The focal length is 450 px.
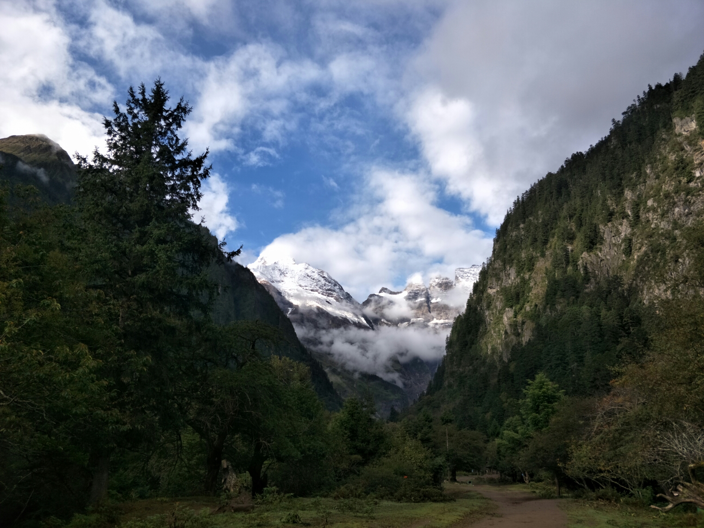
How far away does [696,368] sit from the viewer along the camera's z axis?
19.0 m

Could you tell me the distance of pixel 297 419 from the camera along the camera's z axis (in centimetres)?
3338

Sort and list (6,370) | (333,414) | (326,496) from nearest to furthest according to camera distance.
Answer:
(6,370) < (326,496) < (333,414)

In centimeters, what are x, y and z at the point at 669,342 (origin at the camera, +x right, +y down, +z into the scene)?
(1579, 390, 2239)

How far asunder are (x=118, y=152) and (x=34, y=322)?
40.7 feet

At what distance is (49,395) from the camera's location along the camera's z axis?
1345 cm

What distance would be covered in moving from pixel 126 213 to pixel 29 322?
10.2 metres

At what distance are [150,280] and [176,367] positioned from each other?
15.0ft

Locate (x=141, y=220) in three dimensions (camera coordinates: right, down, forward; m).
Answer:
(-10.39, -2.16, 22.16)

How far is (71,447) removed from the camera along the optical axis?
1755cm

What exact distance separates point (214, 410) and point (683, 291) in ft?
85.4

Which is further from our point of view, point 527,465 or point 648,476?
point 527,465

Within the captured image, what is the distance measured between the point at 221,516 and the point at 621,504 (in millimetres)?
29277

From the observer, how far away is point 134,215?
854 inches

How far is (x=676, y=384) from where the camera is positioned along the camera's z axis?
20.5 metres

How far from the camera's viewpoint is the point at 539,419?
66625mm

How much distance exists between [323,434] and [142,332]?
2393 cm

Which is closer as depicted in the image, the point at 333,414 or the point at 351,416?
the point at 351,416

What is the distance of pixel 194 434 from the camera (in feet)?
114

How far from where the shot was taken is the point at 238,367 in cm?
2405

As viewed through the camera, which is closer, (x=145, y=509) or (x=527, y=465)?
(x=145, y=509)

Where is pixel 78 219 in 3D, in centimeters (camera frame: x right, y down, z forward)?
(-1311, -213, 2152)

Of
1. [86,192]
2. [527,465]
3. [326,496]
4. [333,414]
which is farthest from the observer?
[333,414]
